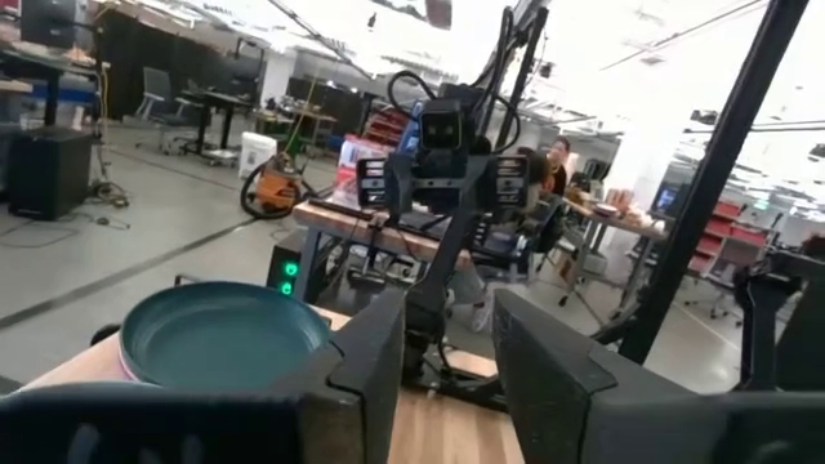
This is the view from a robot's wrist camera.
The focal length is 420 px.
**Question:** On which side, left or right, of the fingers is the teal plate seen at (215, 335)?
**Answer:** Left.

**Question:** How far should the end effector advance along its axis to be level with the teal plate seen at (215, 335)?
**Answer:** 0.289 meters or so.

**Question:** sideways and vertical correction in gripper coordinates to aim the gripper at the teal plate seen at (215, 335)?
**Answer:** Move the gripper 0.228 meters to the left and 0.201 meters down.

